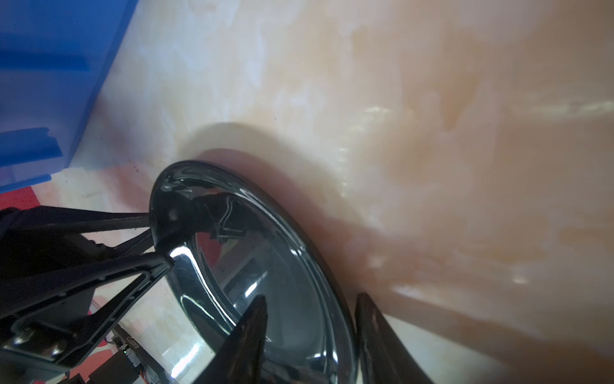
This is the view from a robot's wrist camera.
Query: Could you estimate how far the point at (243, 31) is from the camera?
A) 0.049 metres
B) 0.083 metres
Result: B)
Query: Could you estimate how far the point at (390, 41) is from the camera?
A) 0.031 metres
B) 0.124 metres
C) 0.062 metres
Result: C)
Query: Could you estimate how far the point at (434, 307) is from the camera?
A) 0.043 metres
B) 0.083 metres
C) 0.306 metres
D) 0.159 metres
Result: B)
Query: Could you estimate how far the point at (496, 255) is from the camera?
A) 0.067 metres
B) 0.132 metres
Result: A)
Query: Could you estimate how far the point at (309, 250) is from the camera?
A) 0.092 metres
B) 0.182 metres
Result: A)
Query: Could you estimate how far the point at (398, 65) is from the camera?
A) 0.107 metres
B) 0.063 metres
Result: B)
